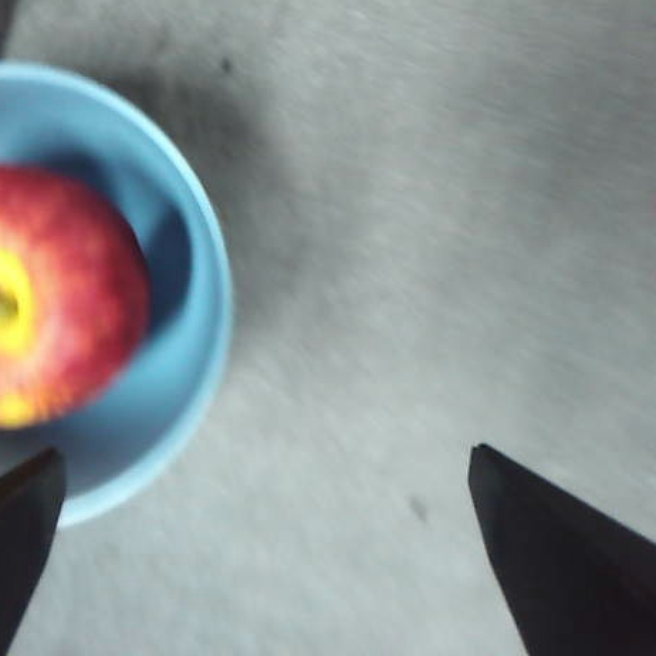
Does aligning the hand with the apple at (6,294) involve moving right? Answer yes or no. No.
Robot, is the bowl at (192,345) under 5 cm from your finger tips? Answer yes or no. No.
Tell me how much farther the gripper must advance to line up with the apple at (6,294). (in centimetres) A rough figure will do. 5 cm.
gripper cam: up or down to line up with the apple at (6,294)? Up.
